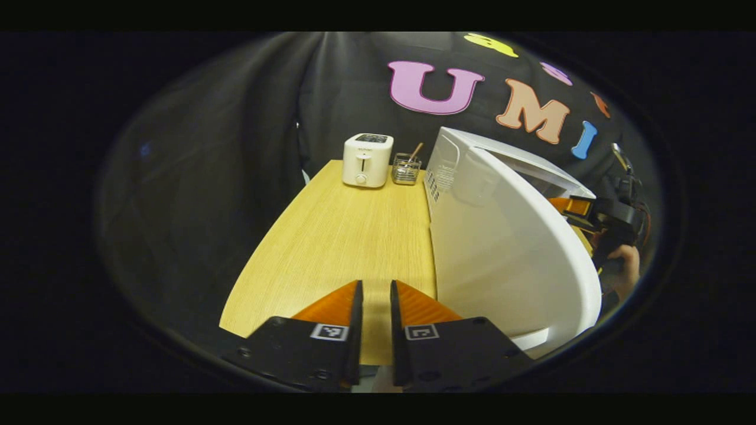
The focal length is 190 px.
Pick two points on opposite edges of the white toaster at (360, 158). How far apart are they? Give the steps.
Real size: about 12.1 cm
Endpoints: (343, 157), (388, 162)
Size in the image = sqrt((388 - 343)^2 + (162 - 157)^2) = 45 px
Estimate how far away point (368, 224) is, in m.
0.41
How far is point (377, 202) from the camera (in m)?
0.49
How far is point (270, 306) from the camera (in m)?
0.22
